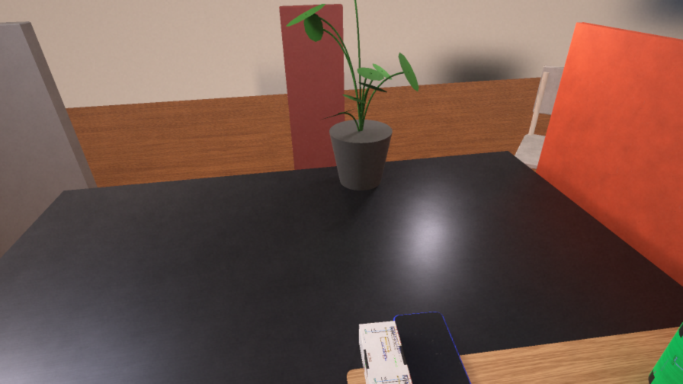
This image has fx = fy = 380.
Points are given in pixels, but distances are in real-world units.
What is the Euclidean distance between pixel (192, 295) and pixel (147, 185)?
My estimate is 43.1 centimetres.
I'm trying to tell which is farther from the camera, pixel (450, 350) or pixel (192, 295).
I think pixel (192, 295).
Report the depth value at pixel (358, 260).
Looks like 67.2 centimetres.
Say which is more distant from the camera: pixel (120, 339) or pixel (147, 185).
Pixel (147, 185) is further away.
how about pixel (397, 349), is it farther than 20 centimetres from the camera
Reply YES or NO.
YES
